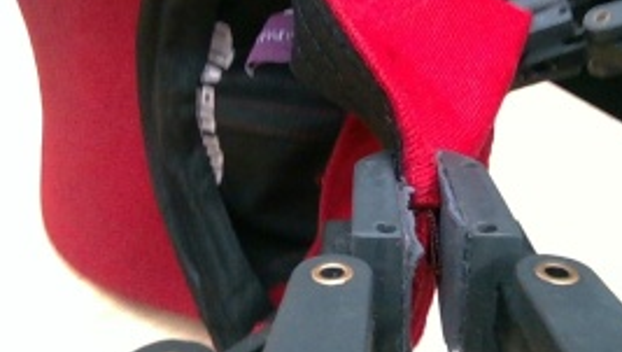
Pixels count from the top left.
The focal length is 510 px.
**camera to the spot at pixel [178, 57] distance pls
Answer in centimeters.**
17.3 cm or so.

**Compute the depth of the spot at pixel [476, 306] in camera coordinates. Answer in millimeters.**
It's 77 mm away.

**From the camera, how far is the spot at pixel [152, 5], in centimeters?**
The camera is 16.4 cm from the spot at pixel [152, 5].

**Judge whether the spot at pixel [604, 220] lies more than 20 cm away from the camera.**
Yes

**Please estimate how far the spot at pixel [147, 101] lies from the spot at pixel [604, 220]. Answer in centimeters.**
Estimated: 29.2 cm.

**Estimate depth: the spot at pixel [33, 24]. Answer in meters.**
0.193 m from the camera.

